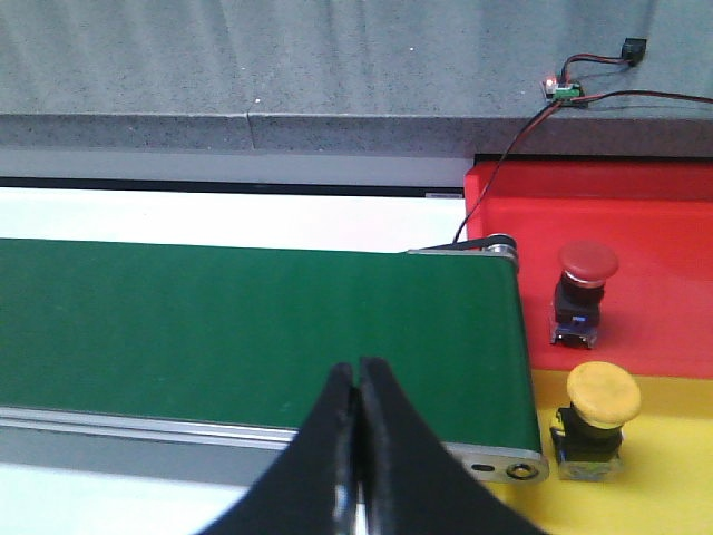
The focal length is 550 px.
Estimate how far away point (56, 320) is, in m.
0.374
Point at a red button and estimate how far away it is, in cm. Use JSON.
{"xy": [587, 261], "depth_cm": 37.3}
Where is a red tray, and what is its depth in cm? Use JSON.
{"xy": [650, 211], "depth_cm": 52.9}
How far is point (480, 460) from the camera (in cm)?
28.6
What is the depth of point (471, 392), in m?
0.311
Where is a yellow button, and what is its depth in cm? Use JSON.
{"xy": [605, 395], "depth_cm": 29.4}
